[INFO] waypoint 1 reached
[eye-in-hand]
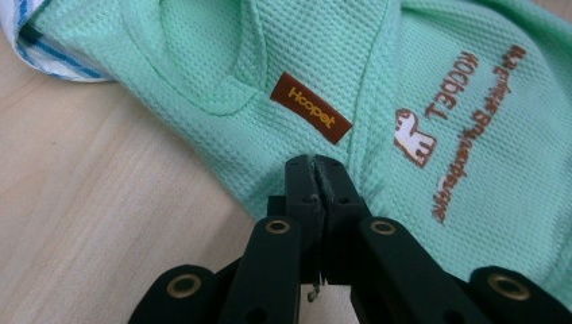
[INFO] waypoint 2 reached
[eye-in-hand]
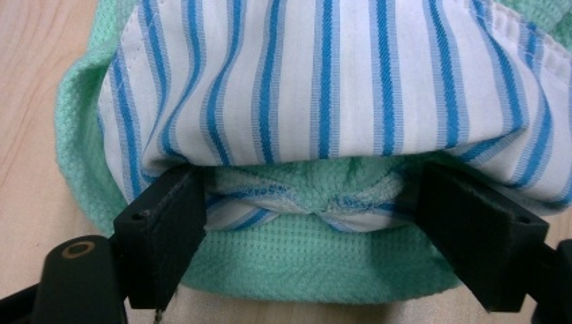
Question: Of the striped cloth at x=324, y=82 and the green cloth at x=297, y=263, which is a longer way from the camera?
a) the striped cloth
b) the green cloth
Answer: b)

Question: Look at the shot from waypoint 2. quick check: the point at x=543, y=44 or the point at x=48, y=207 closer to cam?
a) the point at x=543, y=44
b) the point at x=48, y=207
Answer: a)

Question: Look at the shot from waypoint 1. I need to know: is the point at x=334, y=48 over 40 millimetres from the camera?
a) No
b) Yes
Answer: b)

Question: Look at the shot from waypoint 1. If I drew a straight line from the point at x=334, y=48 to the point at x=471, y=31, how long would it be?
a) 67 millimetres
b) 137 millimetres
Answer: a)

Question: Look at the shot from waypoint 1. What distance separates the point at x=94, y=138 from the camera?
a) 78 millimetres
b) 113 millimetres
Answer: b)

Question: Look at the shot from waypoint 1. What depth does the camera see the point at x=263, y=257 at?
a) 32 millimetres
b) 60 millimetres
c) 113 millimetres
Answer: b)

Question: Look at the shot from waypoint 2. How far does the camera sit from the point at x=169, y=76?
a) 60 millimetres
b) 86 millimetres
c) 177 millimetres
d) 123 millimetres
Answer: b)

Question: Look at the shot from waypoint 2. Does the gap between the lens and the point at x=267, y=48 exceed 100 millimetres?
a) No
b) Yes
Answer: a)

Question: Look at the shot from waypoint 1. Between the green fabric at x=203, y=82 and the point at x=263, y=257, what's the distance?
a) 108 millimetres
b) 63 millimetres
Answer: b)

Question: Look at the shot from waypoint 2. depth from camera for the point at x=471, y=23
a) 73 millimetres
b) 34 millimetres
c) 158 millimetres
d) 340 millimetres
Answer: a)

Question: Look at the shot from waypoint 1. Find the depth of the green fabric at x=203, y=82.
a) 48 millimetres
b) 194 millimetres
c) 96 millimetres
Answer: c)

